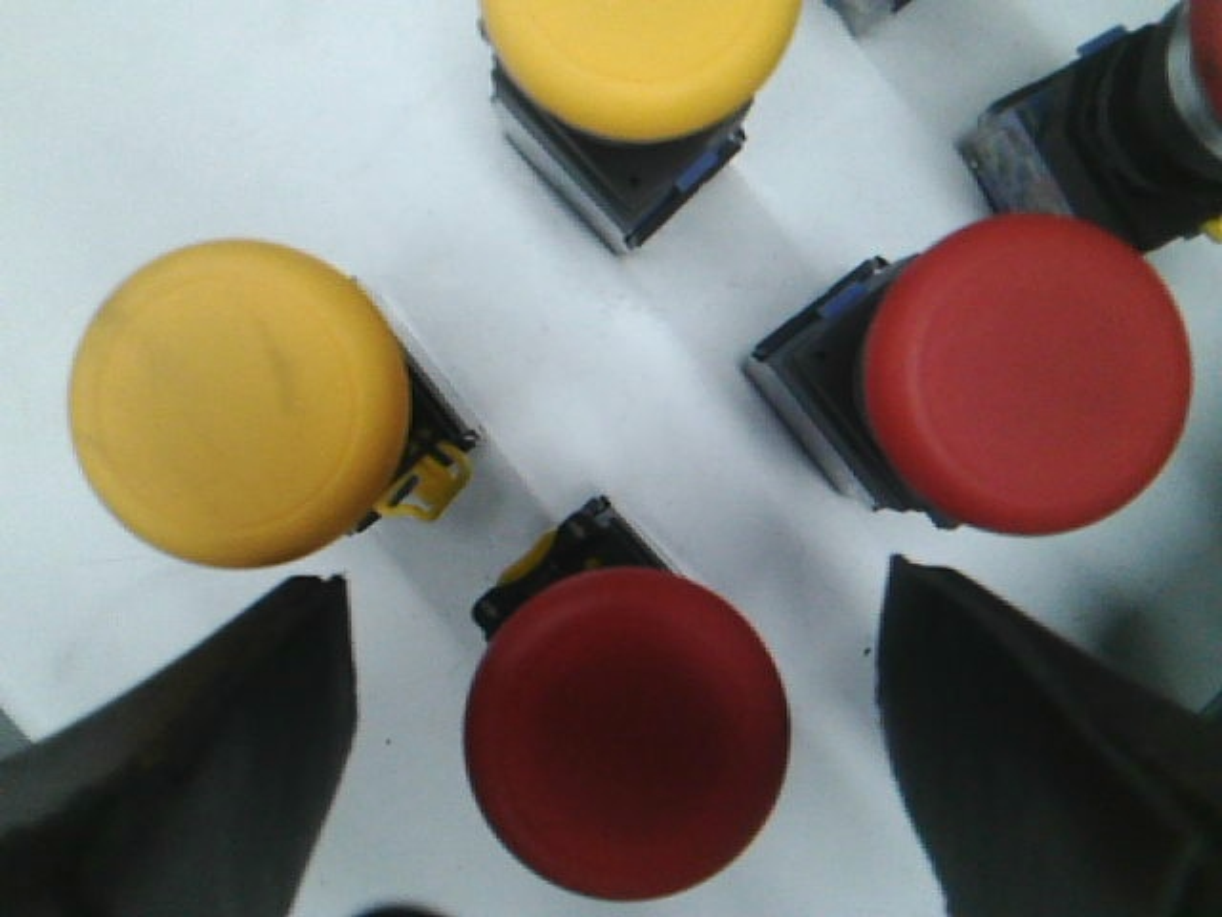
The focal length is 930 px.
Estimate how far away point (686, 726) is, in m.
0.110
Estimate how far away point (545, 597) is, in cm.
11.2
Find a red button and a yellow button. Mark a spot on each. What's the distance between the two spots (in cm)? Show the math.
Red button: at (631, 715), depth ~ 10.9 cm
Yellow button: at (243, 400), depth ~ 10.7 cm
Offset in the image plane ~ 5.7 cm
Depth offset = 10.9 - 10.7 = 0.2 cm
Total distance = sqrt(offset in the image plane**2 + depth offset**2) = sqrt(5.7**2 + 0.2**2) = 5.7 cm
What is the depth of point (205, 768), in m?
0.078
